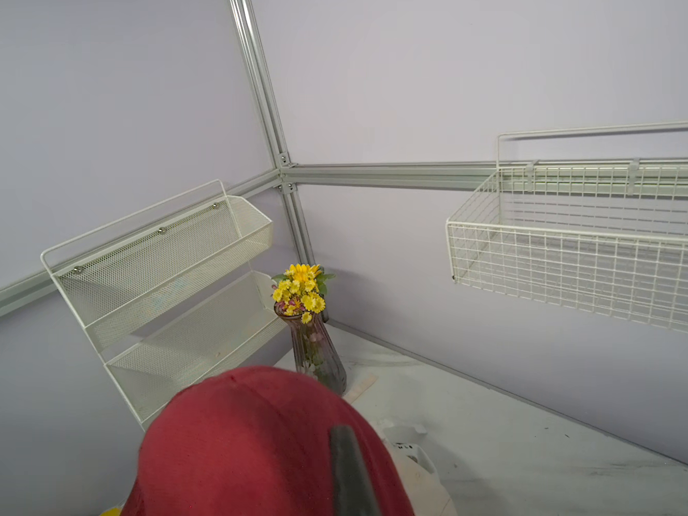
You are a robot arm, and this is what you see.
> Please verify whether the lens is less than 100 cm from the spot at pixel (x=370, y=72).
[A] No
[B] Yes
B
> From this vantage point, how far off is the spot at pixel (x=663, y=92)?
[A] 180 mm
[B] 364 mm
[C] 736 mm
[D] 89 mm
B
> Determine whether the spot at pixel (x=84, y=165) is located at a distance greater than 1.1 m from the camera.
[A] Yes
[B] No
B
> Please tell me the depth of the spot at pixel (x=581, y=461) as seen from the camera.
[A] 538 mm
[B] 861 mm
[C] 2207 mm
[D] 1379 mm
A
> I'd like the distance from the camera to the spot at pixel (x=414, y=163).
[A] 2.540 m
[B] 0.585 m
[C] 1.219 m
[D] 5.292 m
B
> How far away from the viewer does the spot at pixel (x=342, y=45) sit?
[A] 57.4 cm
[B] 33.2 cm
A
